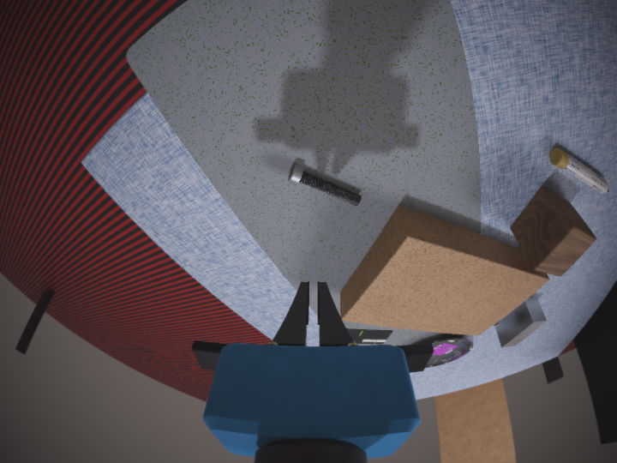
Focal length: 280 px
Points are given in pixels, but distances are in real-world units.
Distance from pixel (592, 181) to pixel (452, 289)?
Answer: Roughly 7.7in
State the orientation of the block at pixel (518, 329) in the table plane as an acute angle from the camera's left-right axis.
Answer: Roughly 85°
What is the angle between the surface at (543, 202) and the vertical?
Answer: Roughly 0°
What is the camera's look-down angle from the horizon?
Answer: Roughly 46°
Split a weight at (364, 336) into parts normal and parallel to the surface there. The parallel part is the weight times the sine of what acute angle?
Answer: Roughly 0°
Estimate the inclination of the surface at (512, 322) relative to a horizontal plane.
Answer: Roughly 90°
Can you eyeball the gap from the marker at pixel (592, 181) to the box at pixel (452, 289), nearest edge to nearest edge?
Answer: Roughly 4.1in
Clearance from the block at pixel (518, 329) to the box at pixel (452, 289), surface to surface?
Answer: Roughly 2.9in
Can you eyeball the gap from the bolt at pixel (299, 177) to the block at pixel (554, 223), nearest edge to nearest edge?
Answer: Roughly 6.9in
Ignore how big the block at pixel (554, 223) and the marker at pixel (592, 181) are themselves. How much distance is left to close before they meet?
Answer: Roughly 1.0in
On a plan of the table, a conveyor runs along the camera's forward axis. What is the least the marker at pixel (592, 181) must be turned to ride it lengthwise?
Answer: Roughly 83°
